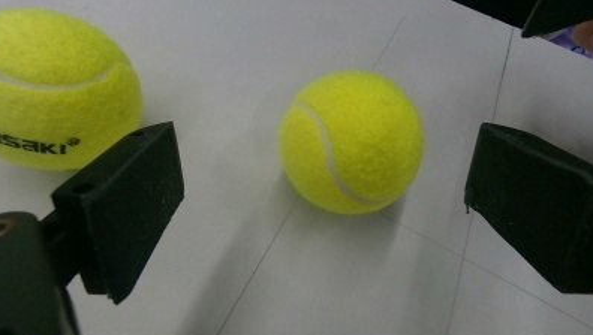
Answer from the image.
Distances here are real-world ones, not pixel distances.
| Euclidean pixel (313,238)–pixel (280,56) | 13.4 cm. |
| Euclidean pixel (300,278)–pixel (470,54) | 23.4 cm. |
| Euclidean pixel (411,103)–pixel (529,111) | 16.5 cm. |
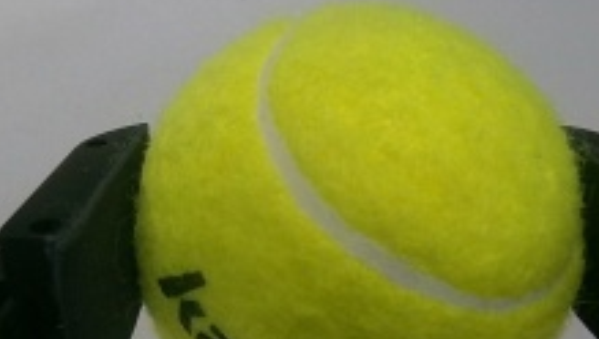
| Euclidean pixel (162,99)–pixel (253,291) | 12.7 cm. |
| Euclidean pixel (351,274)–pixel (250,110) | 2.4 cm. |
| Euclidean pixel (280,107)–pixel (343,107) | 0.8 cm. |
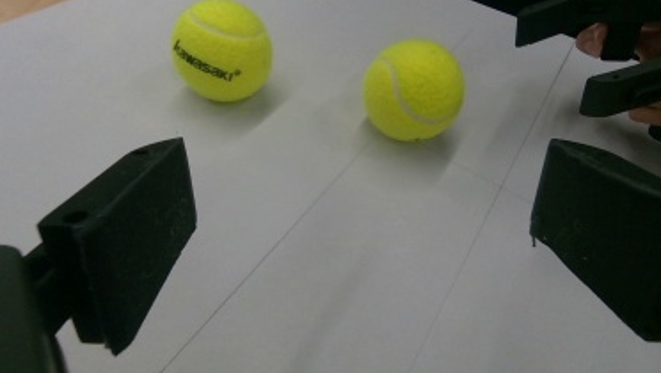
| Euclidean pixel (164,185)–pixel (368,196) | 16.9 cm. |
| Euclidean pixel (38,338)–pixel (361,292) | 16.5 cm. |
| Euclidean pixel (203,354)–pixel (391,231) | 11.7 cm. |
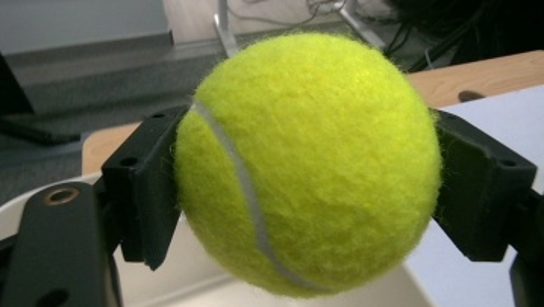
| Euclidean pixel (491,18)–pixel (481,79) | 109.2 cm. |
| Euclidean pixel (278,156)–pixel (115,56) | 173.2 cm. |
| Euclidean pixel (176,263)–pixel (44,67) | 161.2 cm. |
